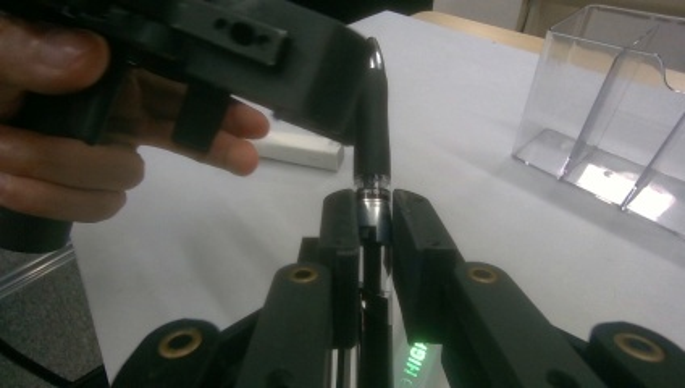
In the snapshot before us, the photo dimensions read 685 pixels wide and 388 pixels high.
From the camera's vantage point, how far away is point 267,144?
0.299 meters

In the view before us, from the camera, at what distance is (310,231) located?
25.0cm

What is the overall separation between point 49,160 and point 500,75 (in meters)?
0.400

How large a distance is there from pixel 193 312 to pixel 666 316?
0.265 metres

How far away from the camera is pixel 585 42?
0.205 metres

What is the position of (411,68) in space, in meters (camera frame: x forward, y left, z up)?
(0.414, -0.082, 0.148)

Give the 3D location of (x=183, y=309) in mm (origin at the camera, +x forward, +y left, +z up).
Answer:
(214, 97, -71)

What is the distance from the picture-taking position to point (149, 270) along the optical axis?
0.237 m

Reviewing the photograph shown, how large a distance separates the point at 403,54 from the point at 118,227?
0.363 meters

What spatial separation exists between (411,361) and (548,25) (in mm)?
1792

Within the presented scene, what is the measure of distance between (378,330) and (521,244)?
17.9 centimetres

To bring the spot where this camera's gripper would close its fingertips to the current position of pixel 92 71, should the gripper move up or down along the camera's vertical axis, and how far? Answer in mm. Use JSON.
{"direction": "up", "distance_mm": 46}

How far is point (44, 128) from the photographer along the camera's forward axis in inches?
5.13

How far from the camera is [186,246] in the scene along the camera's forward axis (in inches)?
9.84

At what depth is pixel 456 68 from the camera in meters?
0.405

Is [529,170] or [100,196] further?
[529,170]

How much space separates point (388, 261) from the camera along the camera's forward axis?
8.9 cm

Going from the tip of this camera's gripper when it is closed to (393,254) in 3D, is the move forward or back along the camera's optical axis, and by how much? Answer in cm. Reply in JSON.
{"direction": "back", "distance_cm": 2.3}

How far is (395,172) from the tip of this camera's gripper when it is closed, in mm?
180

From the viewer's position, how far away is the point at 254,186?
0.288 meters

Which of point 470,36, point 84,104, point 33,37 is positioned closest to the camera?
point 33,37

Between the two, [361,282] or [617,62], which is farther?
[617,62]

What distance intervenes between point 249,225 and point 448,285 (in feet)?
0.688

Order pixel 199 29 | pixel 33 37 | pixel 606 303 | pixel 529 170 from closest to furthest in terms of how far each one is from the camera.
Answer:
1. pixel 199 29
2. pixel 33 37
3. pixel 606 303
4. pixel 529 170

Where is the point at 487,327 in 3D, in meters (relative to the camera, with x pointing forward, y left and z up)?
(0.054, -0.022, -0.020)

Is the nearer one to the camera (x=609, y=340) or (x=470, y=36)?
(x=609, y=340)

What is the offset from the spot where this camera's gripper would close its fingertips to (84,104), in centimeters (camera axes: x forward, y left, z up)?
(1.4, 10.2, 3.9)
